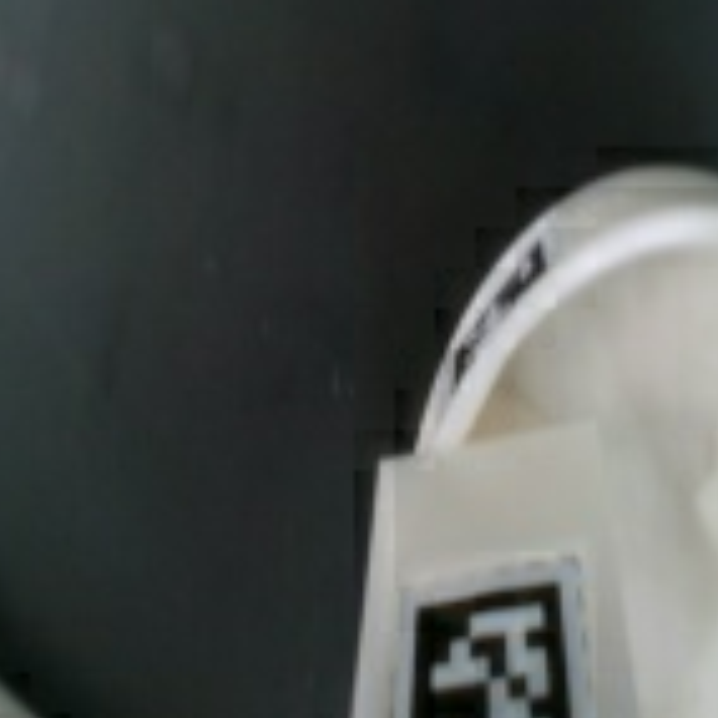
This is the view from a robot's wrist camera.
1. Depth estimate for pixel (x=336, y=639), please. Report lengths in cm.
I'd estimate 17.1 cm.
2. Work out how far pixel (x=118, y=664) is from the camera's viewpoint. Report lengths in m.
Approximately 0.178 m.
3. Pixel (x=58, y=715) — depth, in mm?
It's 182 mm away.
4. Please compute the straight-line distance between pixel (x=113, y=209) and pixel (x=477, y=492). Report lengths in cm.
Roughly 9.7 cm in a straight line.
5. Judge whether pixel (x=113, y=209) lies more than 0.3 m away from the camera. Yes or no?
no
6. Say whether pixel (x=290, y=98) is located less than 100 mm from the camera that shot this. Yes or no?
no
